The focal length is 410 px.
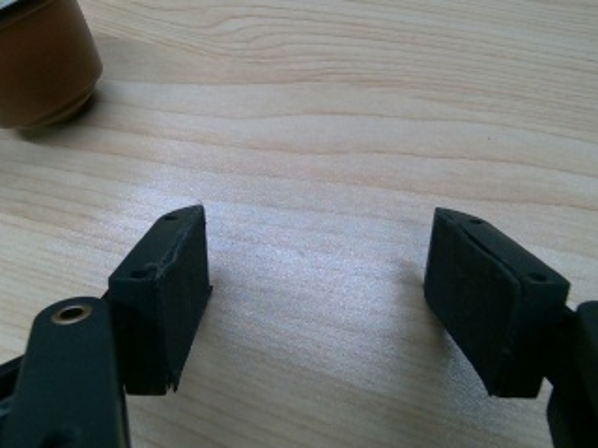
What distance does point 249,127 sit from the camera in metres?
0.134

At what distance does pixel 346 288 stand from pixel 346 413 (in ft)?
0.100

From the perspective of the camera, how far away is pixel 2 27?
0.307 feet

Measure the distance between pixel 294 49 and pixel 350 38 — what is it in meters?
0.023

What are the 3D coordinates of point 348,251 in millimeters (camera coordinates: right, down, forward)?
(14, 8, 113)

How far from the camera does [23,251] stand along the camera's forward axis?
0.359 feet

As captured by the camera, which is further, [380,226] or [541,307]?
[380,226]

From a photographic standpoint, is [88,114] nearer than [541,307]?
No

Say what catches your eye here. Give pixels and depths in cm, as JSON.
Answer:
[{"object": "small brown capsule", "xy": [10, 56], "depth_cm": 10.0}]

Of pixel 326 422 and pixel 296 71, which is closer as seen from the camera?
pixel 326 422

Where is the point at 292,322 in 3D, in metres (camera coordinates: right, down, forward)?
(-0.002, 0.025, 0.103)

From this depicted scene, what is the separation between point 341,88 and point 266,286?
0.078m

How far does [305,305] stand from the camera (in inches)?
4.15

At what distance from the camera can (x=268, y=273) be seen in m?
0.109

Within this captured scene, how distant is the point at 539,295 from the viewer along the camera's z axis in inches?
2.47

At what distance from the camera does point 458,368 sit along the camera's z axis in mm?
99

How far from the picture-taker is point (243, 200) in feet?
0.394

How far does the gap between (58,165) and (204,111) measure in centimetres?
4.9
